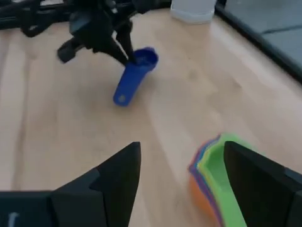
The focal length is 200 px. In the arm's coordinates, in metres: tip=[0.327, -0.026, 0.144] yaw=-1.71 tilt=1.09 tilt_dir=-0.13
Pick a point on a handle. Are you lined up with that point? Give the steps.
Handle: pixel (124, 91)
Spot straight below the gripper: (172, 224)
Error right in the image ≈ -0.074 m
Error up in the image ≈ 0.188 m
Image right, in the arm's axes = (cos(yaw), sin(yaw)) = (cos(-1.71), sin(-1.71)) = (-0.139, -0.990)
Image up, in the arm's axes = (-sin(yaw), cos(yaw)) = (0.990, -0.139)
Move = error right · image right + error up · image up = -0.074 · (-0.139, -0.990) + 0.188 · (0.990, -0.139) = (0.196, 0.047) m
Target = tip + move = (0.327, -0.026) + (0.196, 0.047) = (0.523, 0.021) m
Length of the move = √(0.196² + 0.047²) = 0.202 m
Lined up (within 0.02 m)? 0.202 ≥ 0.02, so no
